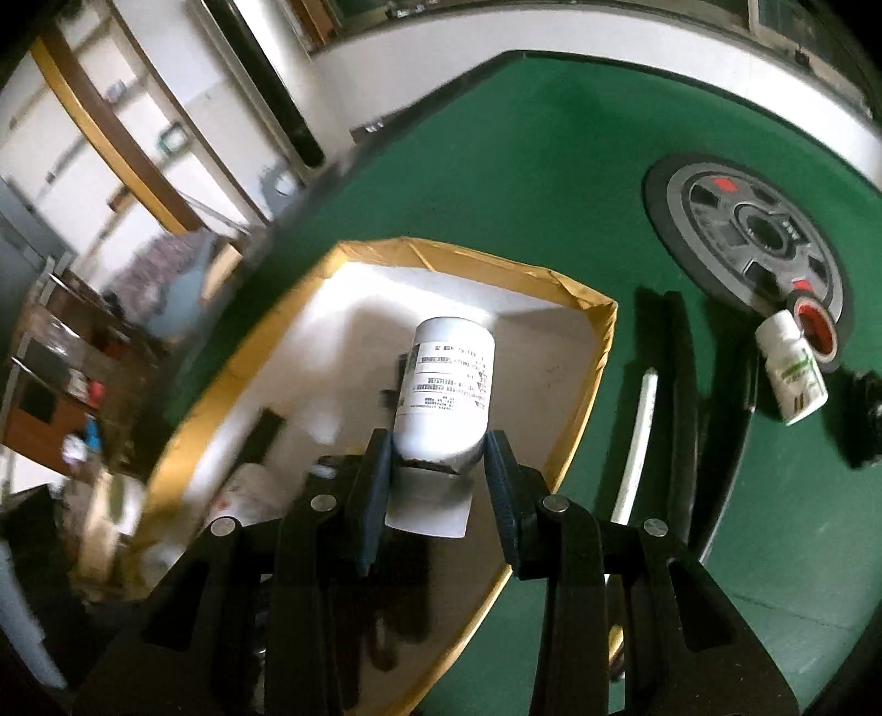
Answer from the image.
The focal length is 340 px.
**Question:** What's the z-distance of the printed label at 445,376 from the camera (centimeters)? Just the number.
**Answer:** 11.8

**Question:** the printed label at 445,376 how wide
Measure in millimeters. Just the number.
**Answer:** 32

